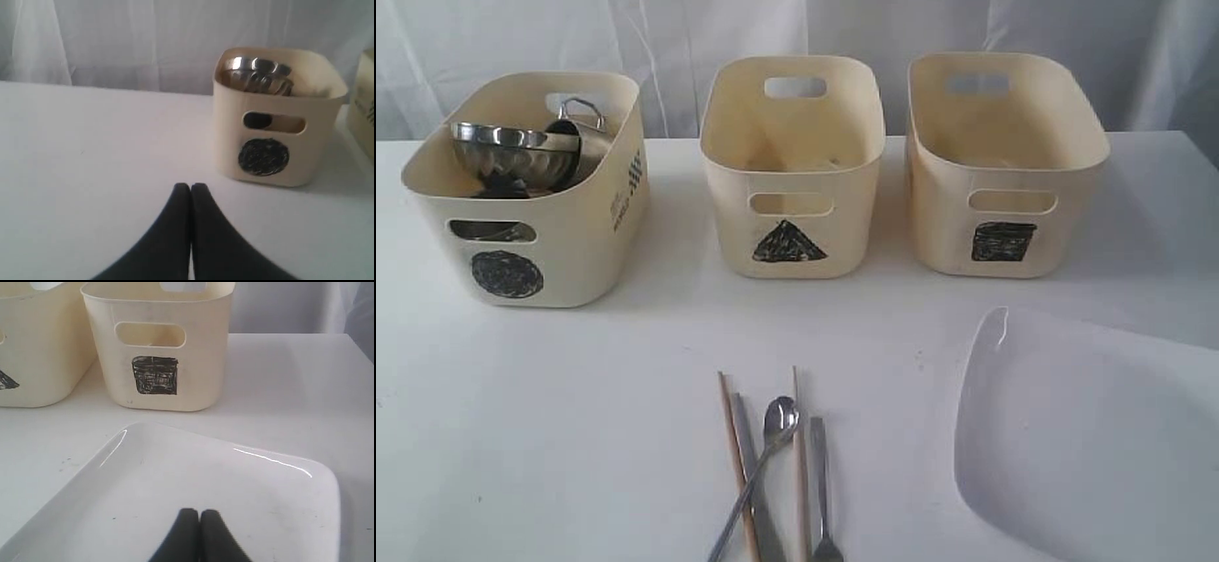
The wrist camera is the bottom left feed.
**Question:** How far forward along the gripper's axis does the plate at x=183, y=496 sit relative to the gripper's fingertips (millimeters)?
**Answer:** The plate at x=183, y=496 is 203 mm ahead.

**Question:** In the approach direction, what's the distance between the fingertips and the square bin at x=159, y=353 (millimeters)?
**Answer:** 315 mm ahead.

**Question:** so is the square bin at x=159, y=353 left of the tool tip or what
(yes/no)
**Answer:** yes

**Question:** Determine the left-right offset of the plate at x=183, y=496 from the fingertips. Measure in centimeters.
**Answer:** 1.2 cm to the left.

